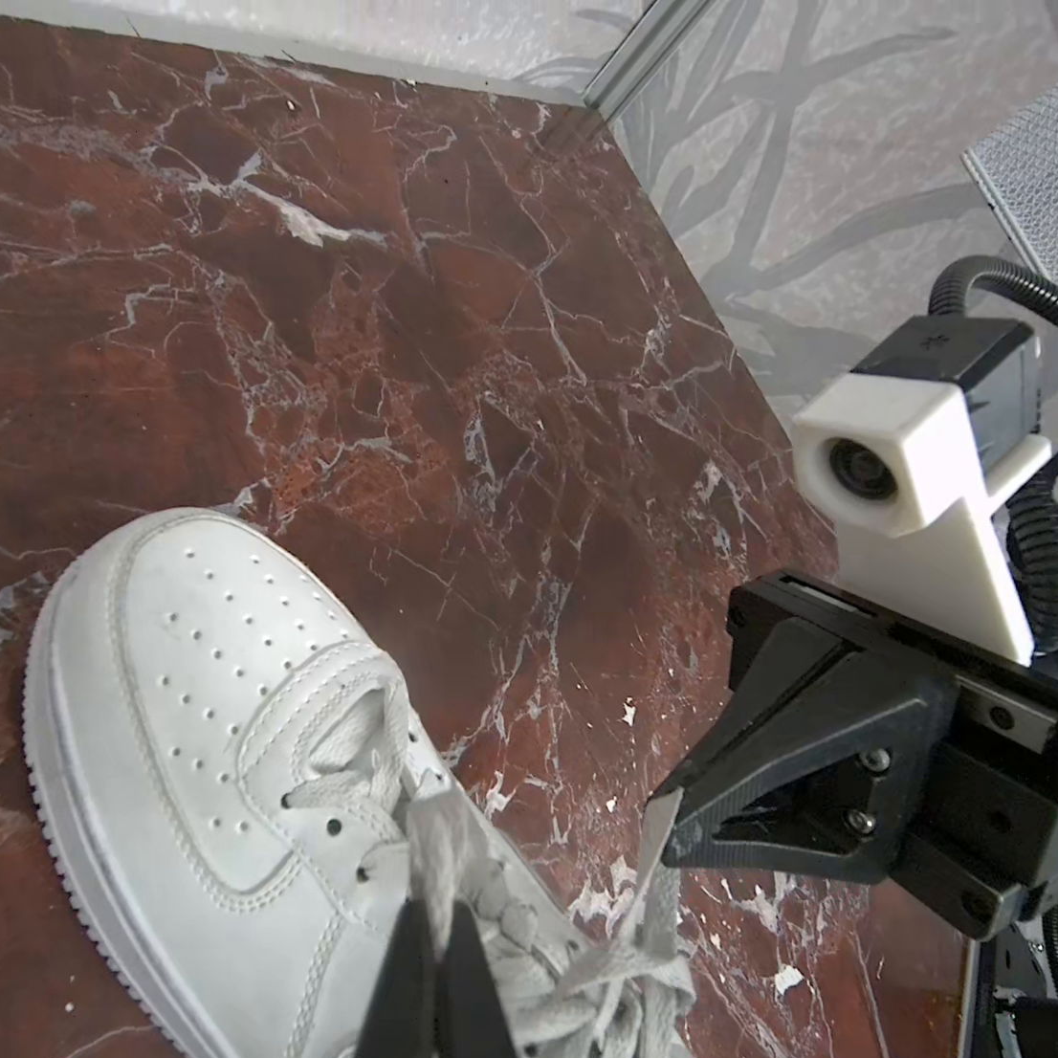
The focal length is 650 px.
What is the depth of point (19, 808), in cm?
18.2
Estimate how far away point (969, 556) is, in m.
0.166
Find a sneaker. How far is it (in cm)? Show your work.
Location: (232, 759)
Opposite edges: (184, 1054), (438, 757)
Apparent span = √((438 − 184)² + (1054 − 757)²) = 391 px
Real span ≈ 10.0 cm
Depth = focal length × real span ÷ apparent span = 650 × 10.0 ÷ 391 = 16.6 cm
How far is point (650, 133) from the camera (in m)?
0.671
